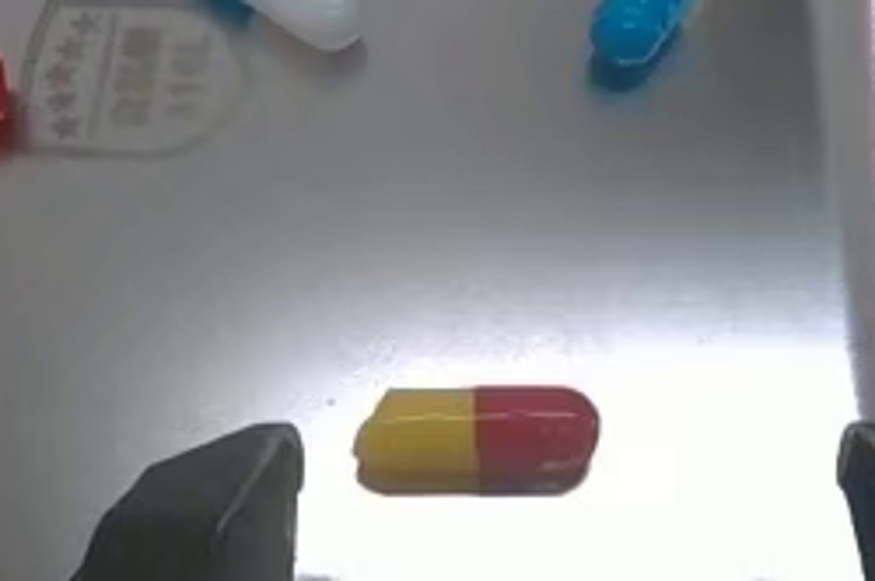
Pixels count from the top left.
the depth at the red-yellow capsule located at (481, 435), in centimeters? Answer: 11.9
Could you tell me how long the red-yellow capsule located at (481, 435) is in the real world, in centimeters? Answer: 2.1
